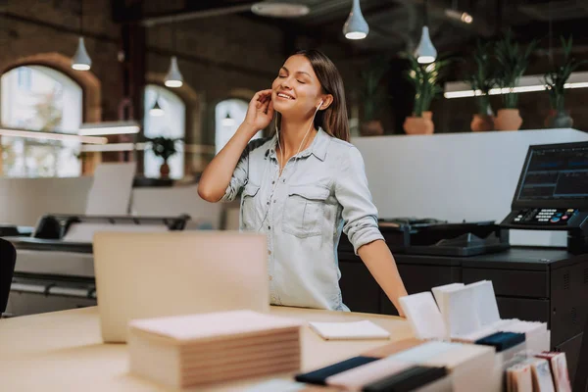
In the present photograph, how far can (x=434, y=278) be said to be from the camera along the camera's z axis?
124 inches

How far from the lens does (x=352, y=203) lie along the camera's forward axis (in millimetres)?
2035

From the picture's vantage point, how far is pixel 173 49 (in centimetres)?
1200

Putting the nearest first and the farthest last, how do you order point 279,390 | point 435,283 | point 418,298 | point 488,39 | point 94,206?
point 279,390
point 418,298
point 435,283
point 94,206
point 488,39

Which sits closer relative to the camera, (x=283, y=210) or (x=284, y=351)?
(x=284, y=351)

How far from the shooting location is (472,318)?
137 centimetres

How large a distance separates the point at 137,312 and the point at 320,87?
104 cm

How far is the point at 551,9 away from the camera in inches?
326

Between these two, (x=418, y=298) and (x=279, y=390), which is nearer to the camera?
(x=279, y=390)

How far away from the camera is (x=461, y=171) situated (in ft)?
12.9

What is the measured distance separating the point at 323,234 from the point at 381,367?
1.04 meters

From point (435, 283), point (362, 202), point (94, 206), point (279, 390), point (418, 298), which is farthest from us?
point (94, 206)

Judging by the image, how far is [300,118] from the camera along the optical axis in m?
2.12

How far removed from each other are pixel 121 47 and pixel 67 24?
1103mm

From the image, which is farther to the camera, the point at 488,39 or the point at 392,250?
the point at 488,39

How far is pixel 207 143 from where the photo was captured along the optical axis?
1230 cm

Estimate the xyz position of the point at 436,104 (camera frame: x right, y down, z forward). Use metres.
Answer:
(1.70, -1.09, 8.29)

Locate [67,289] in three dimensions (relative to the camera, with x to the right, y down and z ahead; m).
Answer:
(-1.64, 0.68, 5.03)

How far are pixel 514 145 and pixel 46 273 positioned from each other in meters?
3.49

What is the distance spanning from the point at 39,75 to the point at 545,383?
10.7m

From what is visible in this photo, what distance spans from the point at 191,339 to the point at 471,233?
2481mm

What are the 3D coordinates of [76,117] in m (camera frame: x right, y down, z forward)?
(-3.56, -1.29, 11.42)

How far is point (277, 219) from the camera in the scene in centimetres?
209
